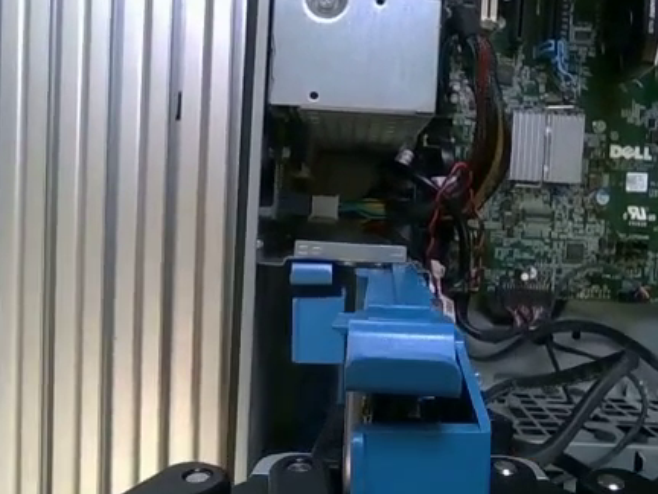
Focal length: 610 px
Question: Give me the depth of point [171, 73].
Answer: Close to 393 millimetres.

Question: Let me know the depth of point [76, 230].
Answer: Depth: 394 millimetres.

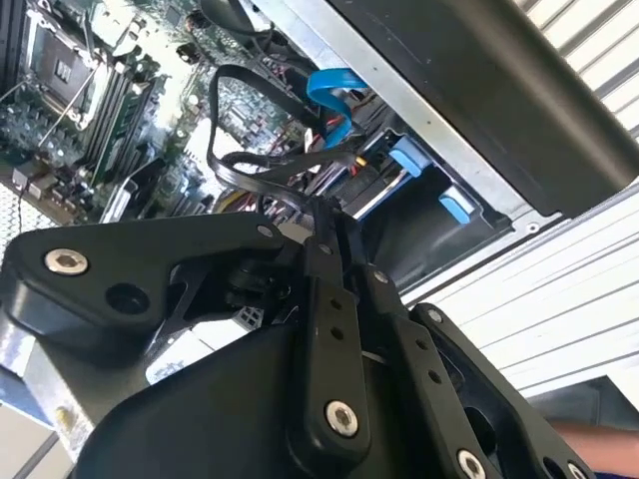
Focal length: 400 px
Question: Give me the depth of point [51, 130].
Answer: Close to 414 millimetres.

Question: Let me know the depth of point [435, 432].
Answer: Depth: 69 millimetres.

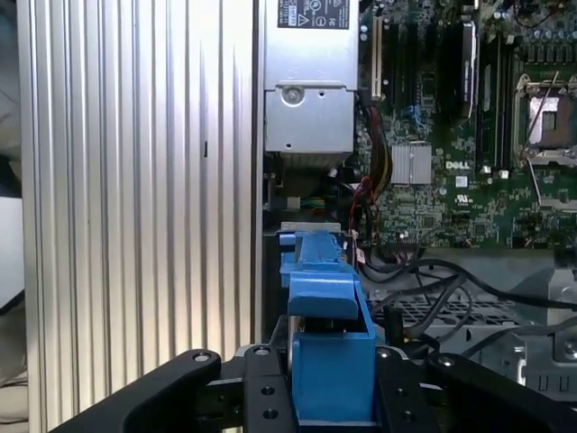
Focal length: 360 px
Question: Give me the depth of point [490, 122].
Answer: Close to 369 millimetres.

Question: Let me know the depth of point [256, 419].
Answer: Depth: 80 millimetres.

